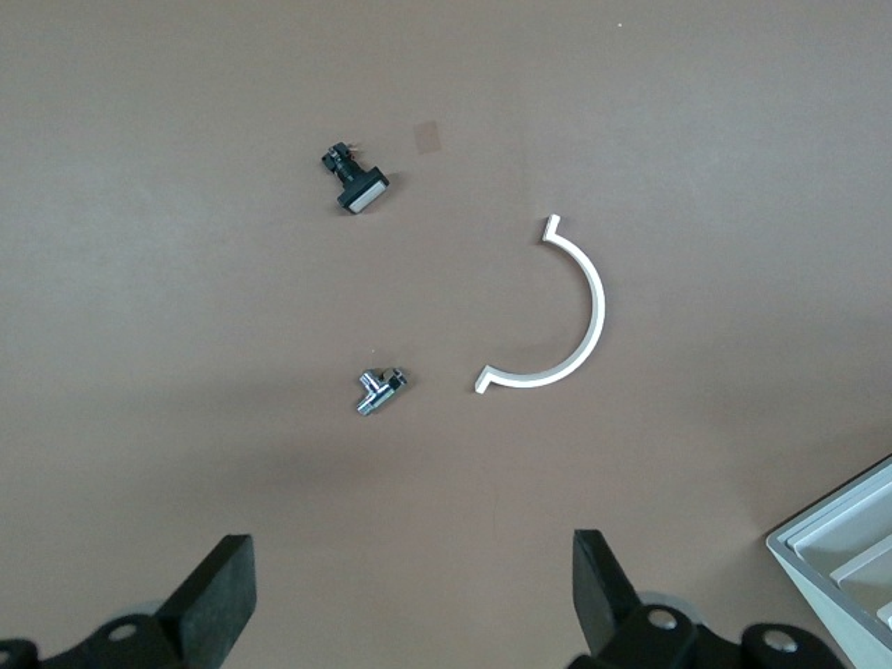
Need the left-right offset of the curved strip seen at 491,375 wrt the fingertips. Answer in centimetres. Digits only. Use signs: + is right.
5.2

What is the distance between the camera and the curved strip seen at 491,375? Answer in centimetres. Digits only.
55.9

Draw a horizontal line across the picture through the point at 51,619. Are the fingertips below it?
no

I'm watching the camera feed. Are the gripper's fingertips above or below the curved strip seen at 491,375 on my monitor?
below

